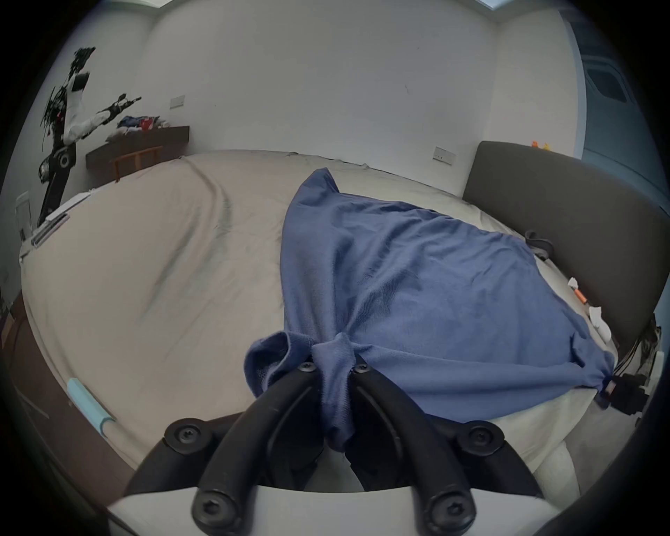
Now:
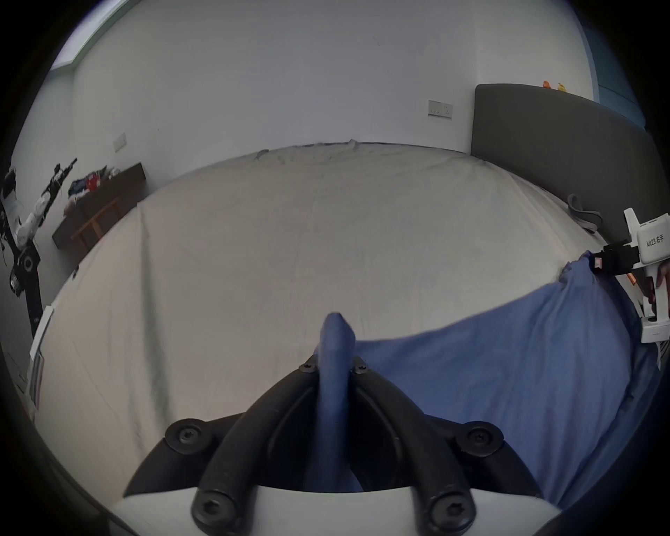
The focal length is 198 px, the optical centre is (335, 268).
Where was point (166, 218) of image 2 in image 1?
[219, 167]
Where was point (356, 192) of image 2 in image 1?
[352, 185]
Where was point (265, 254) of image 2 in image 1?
[294, 190]
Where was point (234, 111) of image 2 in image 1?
[281, 114]
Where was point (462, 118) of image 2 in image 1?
[461, 166]
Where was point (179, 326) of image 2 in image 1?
[242, 198]
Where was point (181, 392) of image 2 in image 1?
[240, 211]
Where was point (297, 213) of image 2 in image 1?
hidden
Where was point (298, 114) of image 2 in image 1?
[329, 132]
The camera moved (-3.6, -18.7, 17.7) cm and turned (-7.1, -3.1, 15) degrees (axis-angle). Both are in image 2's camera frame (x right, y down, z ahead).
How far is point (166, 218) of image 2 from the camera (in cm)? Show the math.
Same point in image 1: (219, 167)
Lens distortion: too large to triangulate
Estimated depth ≈ 39.0 cm
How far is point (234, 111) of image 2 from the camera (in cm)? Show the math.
Same point in image 1: (281, 114)
Lens distortion: too large to triangulate
Estimated depth ≈ 77.4 cm
